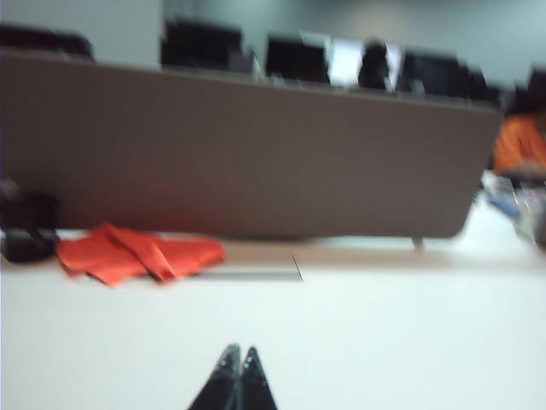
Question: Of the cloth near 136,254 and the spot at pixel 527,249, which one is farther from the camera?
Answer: spot at pixel 527,249

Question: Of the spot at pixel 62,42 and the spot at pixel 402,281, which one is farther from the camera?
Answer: spot at pixel 62,42

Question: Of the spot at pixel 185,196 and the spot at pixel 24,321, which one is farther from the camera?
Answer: spot at pixel 185,196

